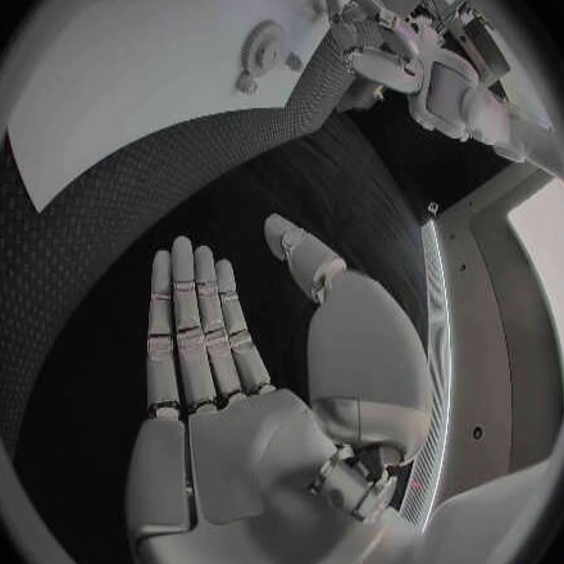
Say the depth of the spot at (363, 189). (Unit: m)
The camera is separated from the spot at (363, 189) by 1.503 metres.
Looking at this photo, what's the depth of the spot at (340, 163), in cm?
Relative to the camera, the spot at (340, 163) sits at a depth of 140.6 centimetres.
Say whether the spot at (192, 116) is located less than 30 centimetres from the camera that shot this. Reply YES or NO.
YES.
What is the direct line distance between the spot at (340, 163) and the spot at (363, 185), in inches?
The estimated distance from the spot at (363, 185) to the spot at (340, 163) is 12.5 inches.
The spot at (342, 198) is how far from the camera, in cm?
Along the camera's viewing axis, the spot at (342, 198) is 125.0 centimetres out.
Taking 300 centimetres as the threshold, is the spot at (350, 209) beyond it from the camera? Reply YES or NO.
NO.
